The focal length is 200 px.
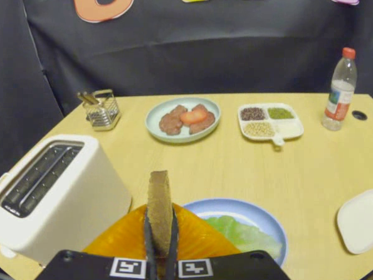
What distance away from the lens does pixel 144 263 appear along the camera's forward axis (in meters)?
0.068

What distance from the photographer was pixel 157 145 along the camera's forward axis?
483 millimetres

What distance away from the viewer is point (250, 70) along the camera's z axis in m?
0.692

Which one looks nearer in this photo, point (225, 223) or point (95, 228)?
point (95, 228)

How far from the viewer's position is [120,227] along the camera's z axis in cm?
10.7

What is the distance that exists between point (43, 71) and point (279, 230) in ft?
3.603

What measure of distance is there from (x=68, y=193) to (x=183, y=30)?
2.286ft

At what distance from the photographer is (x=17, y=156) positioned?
69.5 centimetres

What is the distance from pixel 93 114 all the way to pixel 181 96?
0.294 m

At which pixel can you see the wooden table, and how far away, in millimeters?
(313, 169), 349 millimeters

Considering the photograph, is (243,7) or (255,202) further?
(243,7)

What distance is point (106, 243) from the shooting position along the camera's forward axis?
0.282ft

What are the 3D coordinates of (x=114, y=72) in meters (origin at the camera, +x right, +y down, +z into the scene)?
(-0.302, -0.321, 0.767)

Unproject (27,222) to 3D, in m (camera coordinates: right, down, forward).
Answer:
(-0.150, 0.101, 0.134)

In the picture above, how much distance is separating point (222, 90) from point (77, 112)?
59.2 centimetres

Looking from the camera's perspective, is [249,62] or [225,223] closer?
[225,223]

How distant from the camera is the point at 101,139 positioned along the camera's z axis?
0.531 metres

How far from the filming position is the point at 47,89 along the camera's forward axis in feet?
2.634
